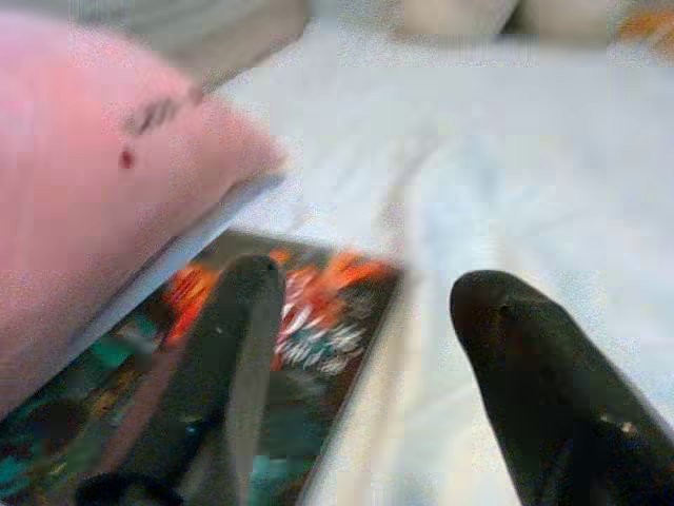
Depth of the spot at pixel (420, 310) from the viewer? 27.2 centimetres
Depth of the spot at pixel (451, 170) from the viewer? 43.2 centimetres
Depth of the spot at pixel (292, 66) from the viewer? 77.5 centimetres
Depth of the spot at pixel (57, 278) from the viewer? 20.9 centimetres
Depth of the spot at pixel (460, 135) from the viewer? 50.9 centimetres
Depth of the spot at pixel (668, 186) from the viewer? 41.5 centimetres
